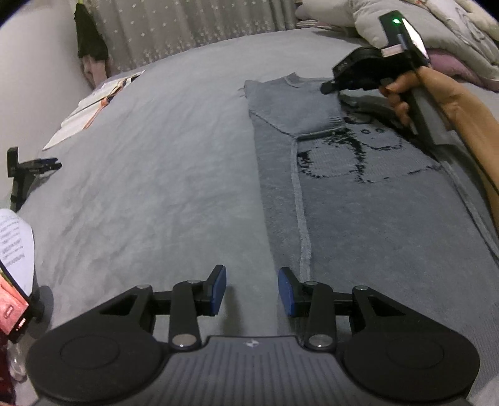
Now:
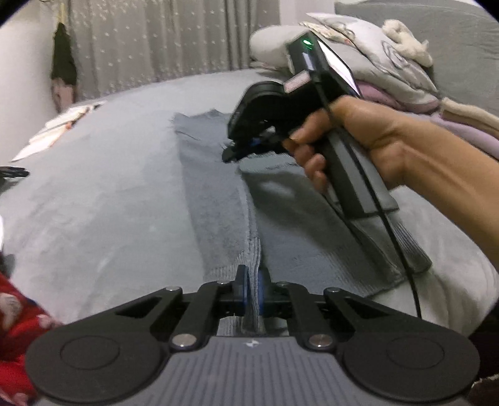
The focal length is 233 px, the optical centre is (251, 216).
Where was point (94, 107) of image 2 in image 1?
[132, 78]
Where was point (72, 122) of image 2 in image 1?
[109, 98]
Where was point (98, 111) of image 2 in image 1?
[137, 83]
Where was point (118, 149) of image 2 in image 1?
[173, 128]
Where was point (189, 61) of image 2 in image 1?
[230, 24]
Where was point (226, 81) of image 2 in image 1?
[283, 41]
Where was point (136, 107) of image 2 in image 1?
[183, 74]
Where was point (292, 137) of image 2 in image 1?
moved
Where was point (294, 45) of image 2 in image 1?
moved
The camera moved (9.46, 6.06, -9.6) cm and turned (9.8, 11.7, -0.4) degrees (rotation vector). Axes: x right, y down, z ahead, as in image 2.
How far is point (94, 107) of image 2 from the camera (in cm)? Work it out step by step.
In image 1: (132, 78)
Lens distortion: too large to triangulate
Depth ≈ 100.2 cm
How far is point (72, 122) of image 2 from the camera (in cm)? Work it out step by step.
In image 1: (109, 98)
Lens distortion: too large to triangulate
Depth ≈ 81.1 cm
